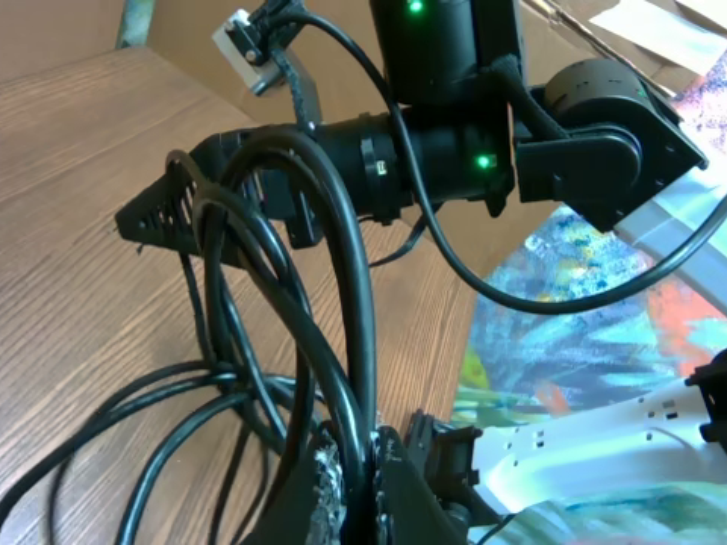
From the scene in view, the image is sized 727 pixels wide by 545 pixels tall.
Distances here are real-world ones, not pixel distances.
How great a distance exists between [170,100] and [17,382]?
1.875ft

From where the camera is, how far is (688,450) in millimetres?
345

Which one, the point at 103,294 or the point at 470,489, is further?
the point at 103,294

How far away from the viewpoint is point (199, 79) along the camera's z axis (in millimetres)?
948

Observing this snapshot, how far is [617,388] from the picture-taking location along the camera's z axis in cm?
108.5

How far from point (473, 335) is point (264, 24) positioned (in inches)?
37.48

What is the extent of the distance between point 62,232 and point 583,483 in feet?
2.042

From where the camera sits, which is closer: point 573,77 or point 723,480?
point 573,77

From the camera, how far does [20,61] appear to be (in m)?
0.711

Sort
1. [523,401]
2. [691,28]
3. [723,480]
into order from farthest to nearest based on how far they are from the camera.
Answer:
[523,401] → [691,28] → [723,480]

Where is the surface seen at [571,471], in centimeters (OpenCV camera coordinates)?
(16.8, 16.1, 39.5)

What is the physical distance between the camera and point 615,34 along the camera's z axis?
70.3 cm

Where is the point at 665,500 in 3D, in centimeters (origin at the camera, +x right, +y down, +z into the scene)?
(75.3, 56.9, 121.0)

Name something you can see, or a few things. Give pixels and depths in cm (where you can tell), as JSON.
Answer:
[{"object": "cables", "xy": [359, 309]}, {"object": "worktop", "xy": [3, 303], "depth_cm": 51.1}]

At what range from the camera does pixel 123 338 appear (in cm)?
54.9

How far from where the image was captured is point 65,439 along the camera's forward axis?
460 millimetres

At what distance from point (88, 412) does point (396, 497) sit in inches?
20.14

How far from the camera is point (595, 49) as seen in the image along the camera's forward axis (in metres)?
0.722
